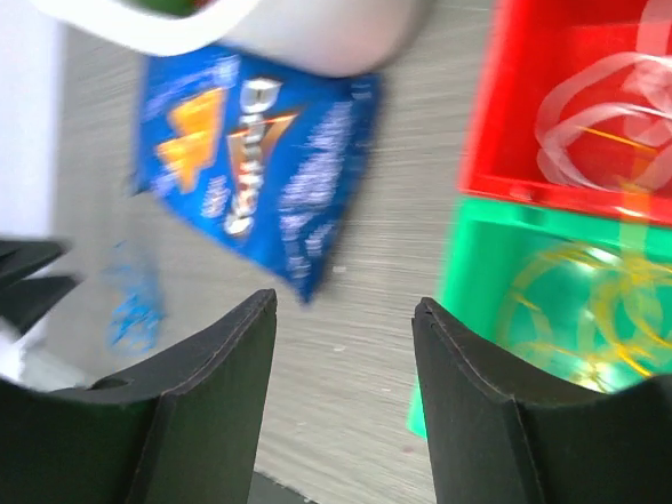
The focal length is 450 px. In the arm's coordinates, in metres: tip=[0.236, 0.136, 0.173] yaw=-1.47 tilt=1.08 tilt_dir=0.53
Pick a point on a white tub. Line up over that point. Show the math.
White tub: pixel (322, 24)
Going straight down, the gripper lands at: (462, 293)
Offset right in the picture ≈ -0.070 m
Offset up in the picture ≈ 0.151 m
Picture right, in the arm's axes = (cos(yaw), sin(yaw)) = (cos(-1.47), sin(-1.47)) = (0.101, -0.995)
Picture up, in the arm's axes = (-sin(yaw), cos(yaw)) = (0.995, 0.101)
Move = offset right · picture right + offset up · picture up = -0.070 · (0.101, -0.995) + 0.151 · (0.995, 0.101) = (0.143, 0.085) m
New position = tip + move = (0.236, 0.136) + (0.143, 0.085) = (0.379, 0.221) m
Length of the move = √(0.143² + 0.085²) = 0.166 m
Lined up before moving (within 0.02 m)? 0.166 ≥ 0.02, so no
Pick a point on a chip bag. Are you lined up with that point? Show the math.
Chip bag: pixel (254, 145)
Going straight down, the gripper lands at: (462, 293)
Offset right in the picture ≈ -0.192 m
Offset up in the picture ≈ 0.114 m
Picture right, in the arm's axes = (cos(yaw), sin(yaw)) = (cos(-1.47), sin(-1.47)) = (0.101, -0.995)
Picture up, in the arm's axes = (-sin(yaw), cos(yaw)) = (0.995, 0.101)
Move = offset right · picture right + offset up · picture up = -0.192 · (0.101, -0.995) + 0.114 · (0.995, 0.101) = (0.094, 0.203) m
New position = tip + move = (0.236, 0.136) + (0.094, 0.203) = (0.330, 0.339) m
Length of the move = √(0.094² + 0.203²) = 0.224 m
Lined up (within 0.02 m)? 0.224 ≥ 0.02, so no
